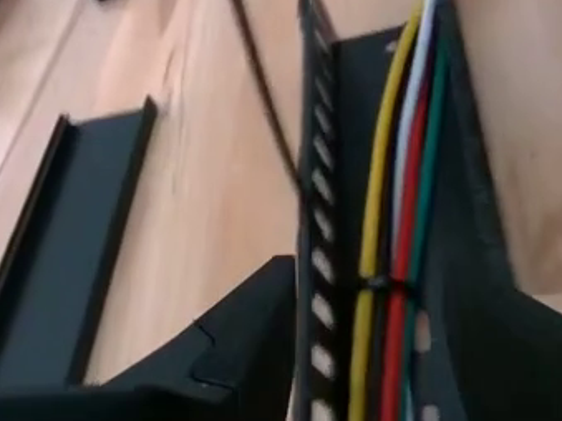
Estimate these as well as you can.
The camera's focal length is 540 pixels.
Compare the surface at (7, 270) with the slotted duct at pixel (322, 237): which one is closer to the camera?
the slotted duct at pixel (322, 237)
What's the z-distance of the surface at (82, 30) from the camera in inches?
around 13.4 inches
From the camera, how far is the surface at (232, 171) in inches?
around 9.0 inches
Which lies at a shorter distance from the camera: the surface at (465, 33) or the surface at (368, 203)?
the surface at (368, 203)
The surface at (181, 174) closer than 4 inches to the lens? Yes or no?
no
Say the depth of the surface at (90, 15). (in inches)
around 13.6 inches
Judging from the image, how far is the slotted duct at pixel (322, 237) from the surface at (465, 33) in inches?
around 4.6 inches
